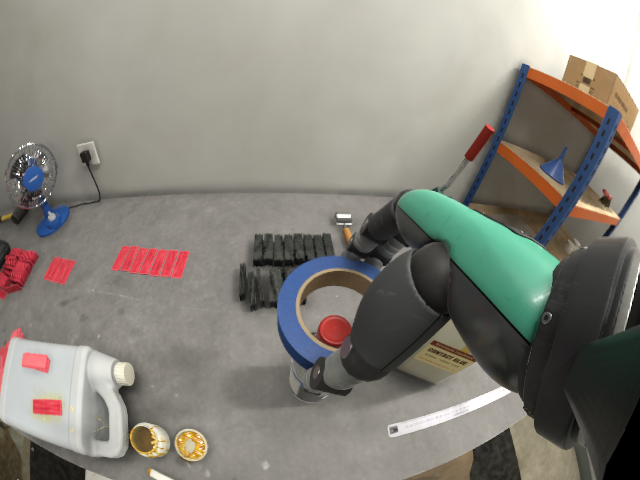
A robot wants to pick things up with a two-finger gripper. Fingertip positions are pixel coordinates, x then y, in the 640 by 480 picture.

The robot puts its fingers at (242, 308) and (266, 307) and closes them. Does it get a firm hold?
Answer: Yes

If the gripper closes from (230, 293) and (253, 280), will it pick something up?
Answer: No

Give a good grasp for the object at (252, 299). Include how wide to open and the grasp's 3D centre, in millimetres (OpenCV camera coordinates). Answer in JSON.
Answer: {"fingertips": [[241, 311], [265, 298]], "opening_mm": 60, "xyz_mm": [-138, 134, 499]}

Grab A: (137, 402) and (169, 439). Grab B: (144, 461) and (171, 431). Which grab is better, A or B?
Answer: B

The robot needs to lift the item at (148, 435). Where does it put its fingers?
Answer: [[151, 418], [154, 462]]

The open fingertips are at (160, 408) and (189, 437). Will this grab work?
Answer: No

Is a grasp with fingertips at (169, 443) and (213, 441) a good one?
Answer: No

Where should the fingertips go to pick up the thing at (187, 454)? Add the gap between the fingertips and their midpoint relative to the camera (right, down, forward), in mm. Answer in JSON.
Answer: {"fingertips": [[176, 429], [208, 459]], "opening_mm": 74, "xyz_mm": [-213, 340, 283]}

